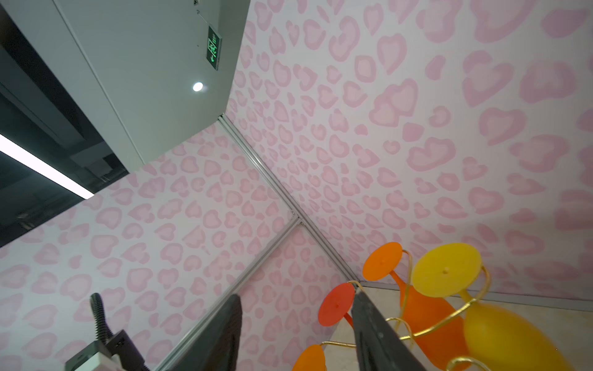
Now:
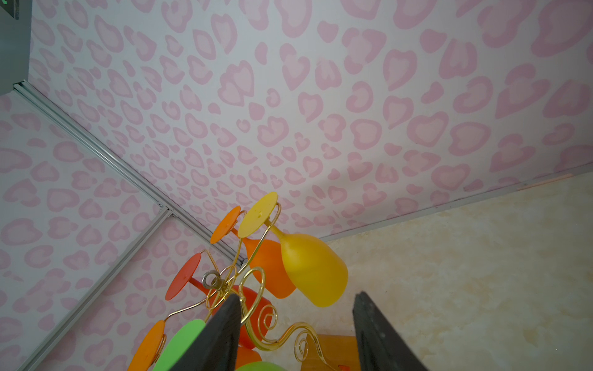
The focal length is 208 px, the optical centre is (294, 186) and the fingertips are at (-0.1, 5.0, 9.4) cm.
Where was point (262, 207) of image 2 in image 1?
[447, 261]
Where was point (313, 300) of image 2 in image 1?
out of view
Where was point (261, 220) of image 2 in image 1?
[452, 282]
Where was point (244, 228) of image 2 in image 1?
[420, 281]
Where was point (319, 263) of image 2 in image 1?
[536, 362]
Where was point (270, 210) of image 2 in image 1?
[472, 277]
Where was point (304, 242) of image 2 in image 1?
[514, 325]
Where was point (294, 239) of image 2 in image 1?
[494, 315]
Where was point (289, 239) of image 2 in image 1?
[486, 314]
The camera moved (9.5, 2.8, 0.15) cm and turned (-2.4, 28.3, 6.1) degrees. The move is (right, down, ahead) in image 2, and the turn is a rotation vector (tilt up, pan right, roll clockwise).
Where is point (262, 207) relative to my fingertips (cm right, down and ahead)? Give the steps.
In image 1: (447, 261)
Lens distortion: small
Corrected for the turn = (447, 261) rotated by (2.4, -28.3, -6.1) degrees = (328, 230)
Parallax in x = 328 - 262 = 66 px
Pixels from centre = 328 - 294 = 34 px
Depth = (focal length * move right - pixels from centre * move ahead) / parallax = (208 * 9.5 - 34 * 0.15) / 66 = (1976 - 5.1) / 66 = 1970.9 / 66 = 29.9 cm
Right of the camera ~ -4.6 cm
Down from the camera ~ 2.7 cm
From the fingertips = (right, down, depth) - fingertips = (-4.6, 2.7, 29.9) - (-0.1, 5.0, 9.4) = (-4.5, -2.3, 20.5) cm
Between the fingers? no
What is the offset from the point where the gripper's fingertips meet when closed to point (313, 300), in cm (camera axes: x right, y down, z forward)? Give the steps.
In image 1: out of view, so can't triangulate
Depth by eye ~ 31.6 cm
Right of the camera ~ 2.8 cm
Down from the camera ~ 16.1 cm
From the fingertips = (right, down, depth) - fingertips = (2.8, 16.1, 31.6) - (-0.1, 5.0, 9.4) = (2.9, 11.1, 22.2) cm
Between the fingers? no
